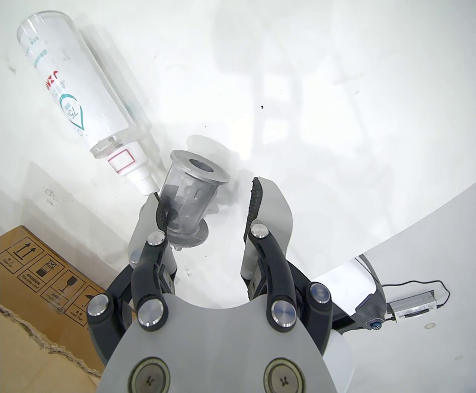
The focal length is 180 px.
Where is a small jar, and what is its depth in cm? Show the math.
Position in the image: (189, 201)
Edges: (160, 191), (208, 210)
Size in pixels = √((208 − 160)² + (210 − 191)²) = 52 px
Real size ≈ 3.2 cm
Depth = focal length × real size / size in pixels = 180 × 3.2 / 52 = 11.1 cm
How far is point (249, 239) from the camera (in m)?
0.08
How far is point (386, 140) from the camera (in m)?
0.12
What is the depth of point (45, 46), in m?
0.10
